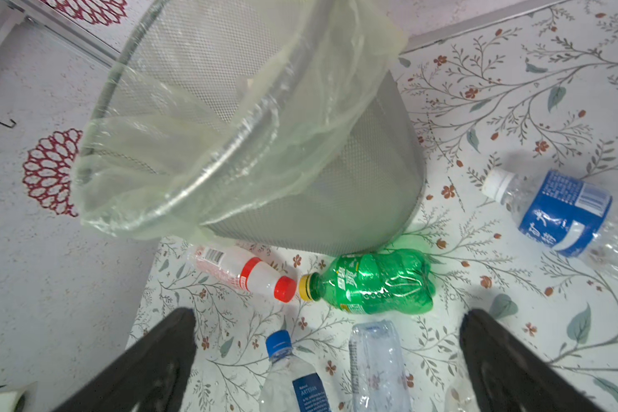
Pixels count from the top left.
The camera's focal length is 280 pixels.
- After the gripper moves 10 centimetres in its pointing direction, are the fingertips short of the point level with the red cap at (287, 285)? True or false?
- true
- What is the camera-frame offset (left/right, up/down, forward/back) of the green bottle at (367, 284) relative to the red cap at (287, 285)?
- 10.1 centimetres right, 3.9 centimetres up, 9.4 centimetres back
